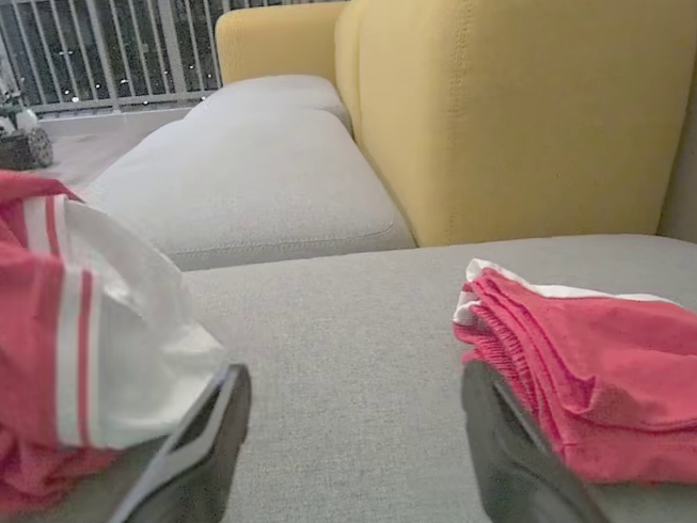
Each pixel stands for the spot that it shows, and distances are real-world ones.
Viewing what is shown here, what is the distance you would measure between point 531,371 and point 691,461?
0.257 feet

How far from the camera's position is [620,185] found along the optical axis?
67.7 centimetres

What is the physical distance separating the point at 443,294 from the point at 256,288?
0.159 m

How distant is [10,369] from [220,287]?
0.250m

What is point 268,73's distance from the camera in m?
2.906

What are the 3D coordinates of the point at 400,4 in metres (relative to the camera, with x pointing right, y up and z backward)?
(0.087, 0.425, -0.940)

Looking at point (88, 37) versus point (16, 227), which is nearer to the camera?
point (16, 227)

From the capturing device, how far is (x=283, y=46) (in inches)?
112.36

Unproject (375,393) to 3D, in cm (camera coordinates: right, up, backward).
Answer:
(1.6, -7.8, -30.4)

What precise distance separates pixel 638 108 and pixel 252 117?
3.326 feet

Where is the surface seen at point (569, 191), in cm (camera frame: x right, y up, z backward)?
(27.6, 8.6, -67.5)

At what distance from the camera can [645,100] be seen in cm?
63.8

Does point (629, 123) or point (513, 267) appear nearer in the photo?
point (513, 267)

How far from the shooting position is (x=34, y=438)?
0.211 metres

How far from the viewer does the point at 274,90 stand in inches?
87.53

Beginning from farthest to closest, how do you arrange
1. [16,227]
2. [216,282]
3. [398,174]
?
1. [398,174]
2. [216,282]
3. [16,227]

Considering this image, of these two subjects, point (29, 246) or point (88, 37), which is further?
point (88, 37)

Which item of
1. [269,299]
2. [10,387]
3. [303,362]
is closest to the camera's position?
[10,387]

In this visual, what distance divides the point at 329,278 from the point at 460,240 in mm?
288

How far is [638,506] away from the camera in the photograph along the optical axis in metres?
0.228

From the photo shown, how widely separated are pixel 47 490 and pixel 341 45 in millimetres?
2215

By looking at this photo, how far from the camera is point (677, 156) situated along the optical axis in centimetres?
68.9

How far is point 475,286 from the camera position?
1.067 feet
